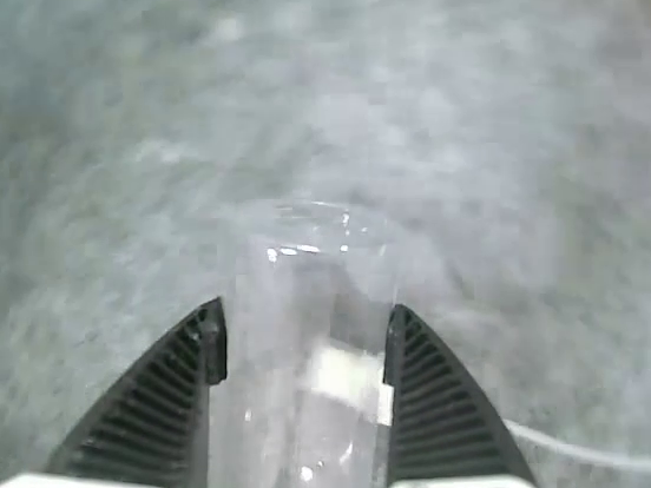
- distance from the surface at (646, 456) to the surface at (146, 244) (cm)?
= 19.0
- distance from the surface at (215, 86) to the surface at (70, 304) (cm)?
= 8.3
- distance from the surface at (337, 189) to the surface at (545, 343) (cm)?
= 8.9
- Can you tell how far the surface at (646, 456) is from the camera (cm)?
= 19.3
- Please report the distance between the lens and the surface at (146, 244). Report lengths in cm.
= 16.8
